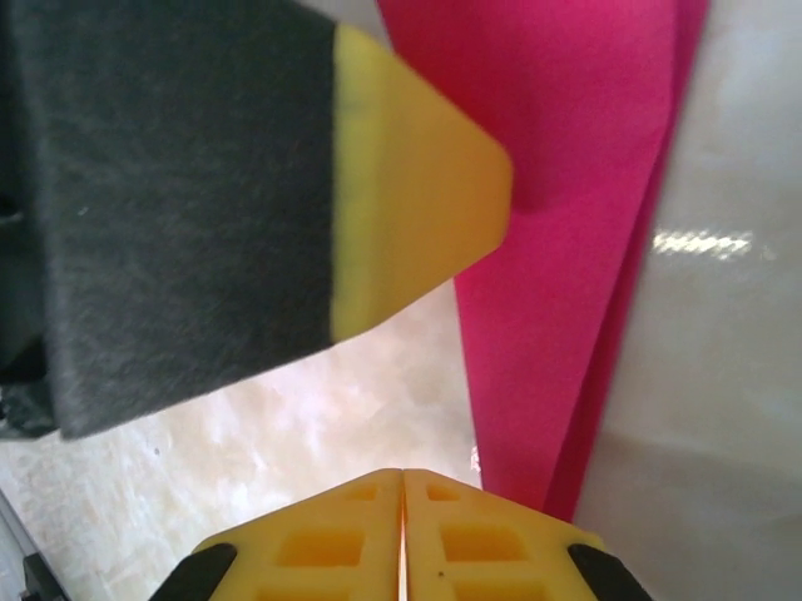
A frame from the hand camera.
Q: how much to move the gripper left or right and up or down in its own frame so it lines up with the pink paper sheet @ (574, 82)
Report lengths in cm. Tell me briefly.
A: Move 2.9 cm right and 7.1 cm up.
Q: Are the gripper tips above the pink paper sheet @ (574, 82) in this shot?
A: No.
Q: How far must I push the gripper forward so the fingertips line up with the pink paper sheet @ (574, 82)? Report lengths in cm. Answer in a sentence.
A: The approach depth from the fingertips to the pink paper sheet @ (574, 82) is about 2.2 cm.
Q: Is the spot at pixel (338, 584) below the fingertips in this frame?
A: Yes.
